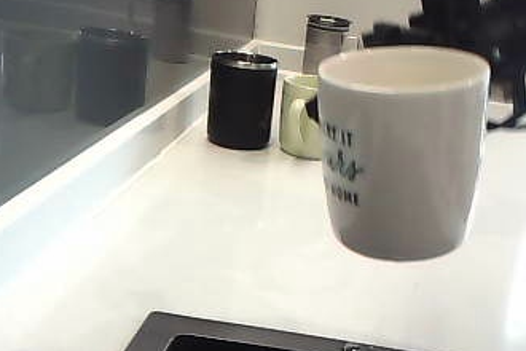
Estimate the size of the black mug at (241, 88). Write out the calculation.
Physical span: about 12.0 cm
Endpoints: (236, 149), (245, 53)
Span in pixels = sqrt((245 - 236)^2 + (149 - 53)^2) = 96 px
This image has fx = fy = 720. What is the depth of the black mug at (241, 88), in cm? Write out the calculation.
Depth = focal length * physical span / span in pixels = 720 * 12.0 / 96 = 90.0 cm
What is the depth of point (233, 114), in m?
0.898
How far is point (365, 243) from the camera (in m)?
0.385
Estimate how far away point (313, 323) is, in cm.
54.3
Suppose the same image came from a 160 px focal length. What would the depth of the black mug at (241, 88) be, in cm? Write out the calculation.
Depth = focal length * physical span / span in pixels = 160 * 12.0 / 96 = 20.0 cm
